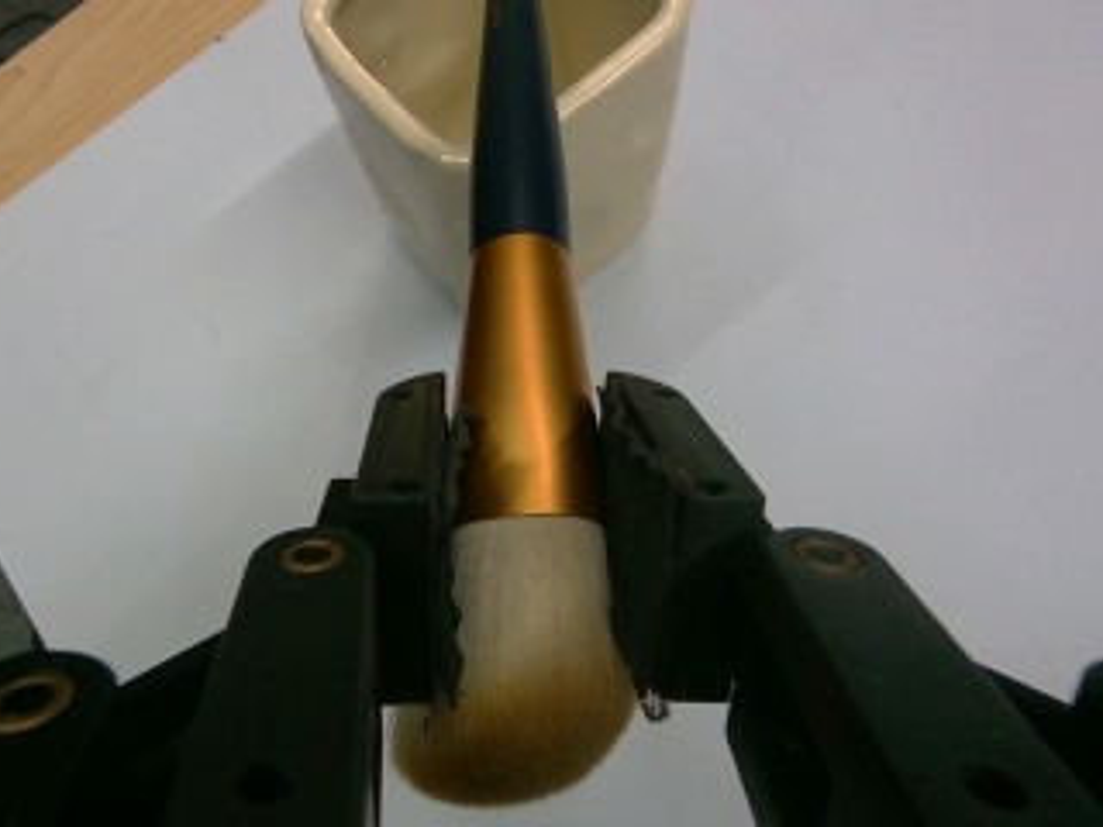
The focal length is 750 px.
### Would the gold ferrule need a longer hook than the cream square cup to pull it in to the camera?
no

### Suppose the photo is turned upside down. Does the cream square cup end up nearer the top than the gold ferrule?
no

